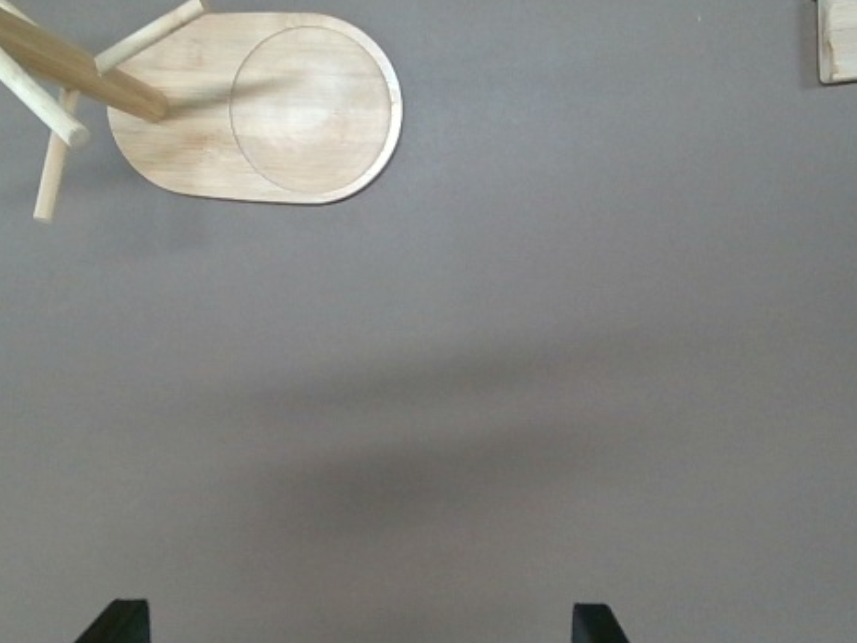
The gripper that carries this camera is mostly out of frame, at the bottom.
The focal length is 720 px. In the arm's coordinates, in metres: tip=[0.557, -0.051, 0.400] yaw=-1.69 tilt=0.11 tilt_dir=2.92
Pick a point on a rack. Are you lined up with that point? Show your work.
Rack: pixel (255, 109)
Going straight down, the gripper lands at: (400, 322)
Offset right in the picture ~ -0.104 m
Offset up in the picture ~ 0.161 m
Picture right, in the arm's axes = (cos(yaw), sin(yaw)) = (cos(-1.69), sin(-1.69)) = (-0.119, -0.993)
Picture up, in the arm's axes = (-sin(yaw), cos(yaw)) = (0.993, -0.119)
Move = offset right * picture right + offset up * picture up = -0.104 * (-0.119, -0.993) + 0.161 * (0.993, -0.119) = (0.172, 0.084) m
Goal = tip + move = (0.557, -0.051) + (0.172, 0.084) = (0.729, 0.033) m
Distance to move = sqrt(0.172**2 + 0.084**2) = 0.191 m
Lined up (within 0.02 m)? 0.191 >= 0.02, so no
